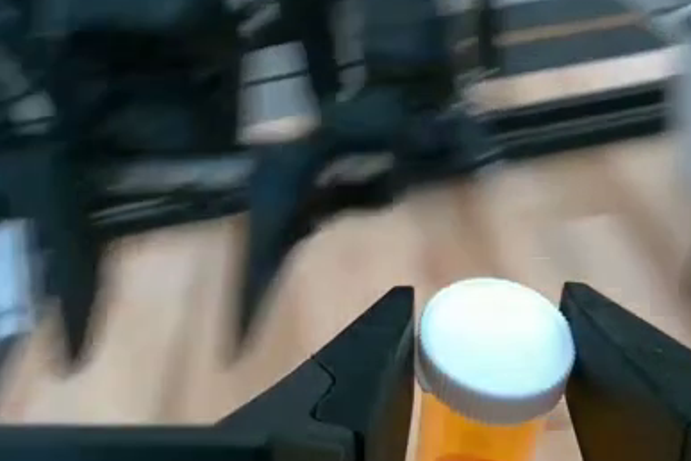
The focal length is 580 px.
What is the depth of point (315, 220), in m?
0.240
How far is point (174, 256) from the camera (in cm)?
52.0
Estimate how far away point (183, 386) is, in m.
0.405
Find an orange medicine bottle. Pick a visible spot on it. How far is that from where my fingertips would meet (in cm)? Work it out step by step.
Where the fingertips would meet: at (484, 310), depth ≈ 10.9 cm
Orange medicine bottle: at (495, 336), depth ≈ 9.3 cm
Forward = object depth - fingertip depth = 9.3 - 10.9 = -1.6 cm
Right of the fingertips ≈ 0.0 cm
Down from the fingertips ≈ 0.2 cm
Total distance = √(forward² + right² + down²) = √((-1.6)² + 0.0² + 0.2²) = 1.6 cm
